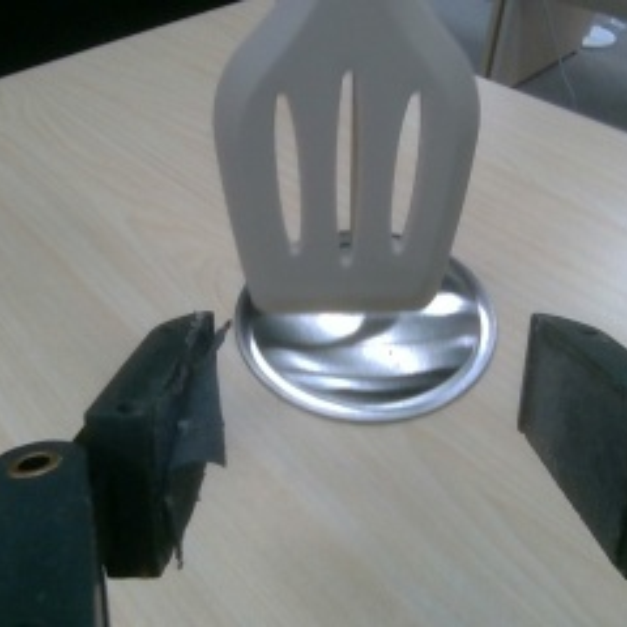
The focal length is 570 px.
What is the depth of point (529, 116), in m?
0.485
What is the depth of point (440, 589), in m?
0.228
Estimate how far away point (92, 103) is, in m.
0.502
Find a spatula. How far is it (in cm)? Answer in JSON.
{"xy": [377, 43], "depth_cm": 14.7}
